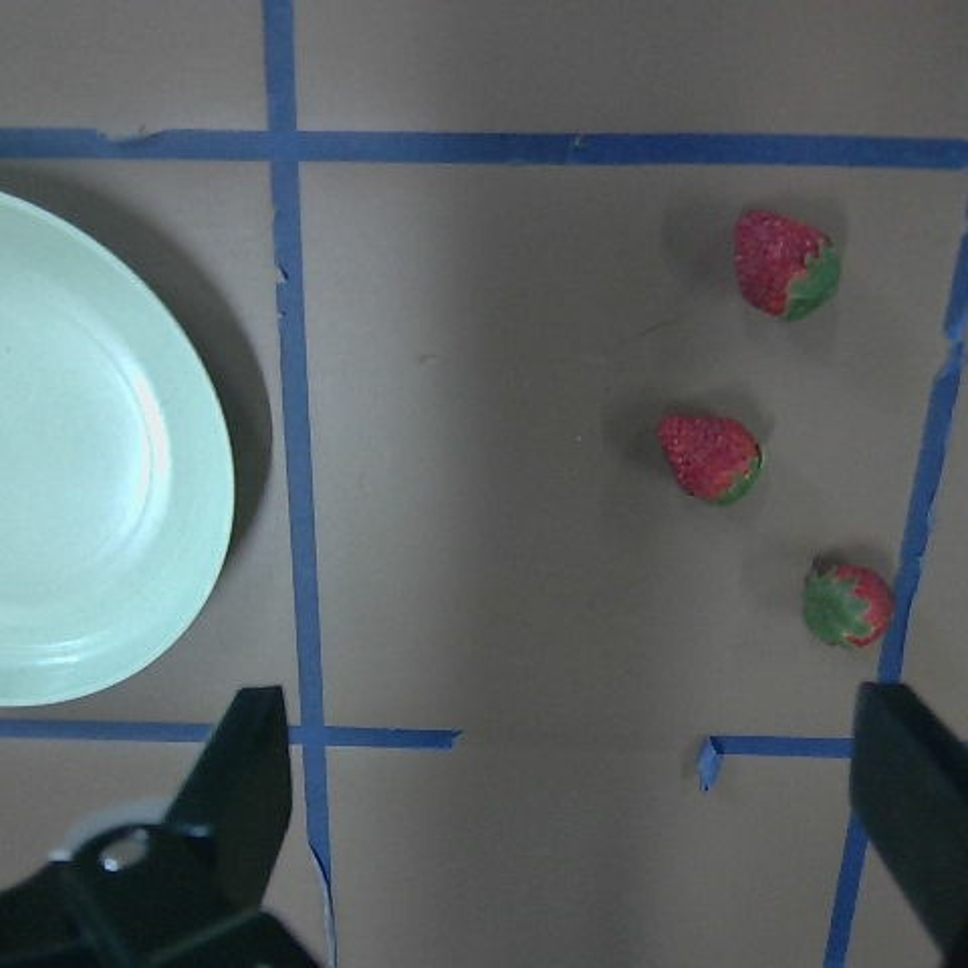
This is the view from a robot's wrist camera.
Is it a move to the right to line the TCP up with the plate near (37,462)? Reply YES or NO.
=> NO
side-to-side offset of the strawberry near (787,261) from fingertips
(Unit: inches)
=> Maybe 3.0 inches right.
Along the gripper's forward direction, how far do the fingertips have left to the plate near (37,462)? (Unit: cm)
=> That'd be 19.6 centimetres.
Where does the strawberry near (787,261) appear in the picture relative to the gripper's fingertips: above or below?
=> In the picture, the strawberry near (787,261) is above the gripper's fingertips.
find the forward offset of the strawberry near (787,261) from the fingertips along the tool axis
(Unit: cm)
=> Still 16.1 centimetres.
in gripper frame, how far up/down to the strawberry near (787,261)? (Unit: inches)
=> The gripper should go 3.1 inches up.
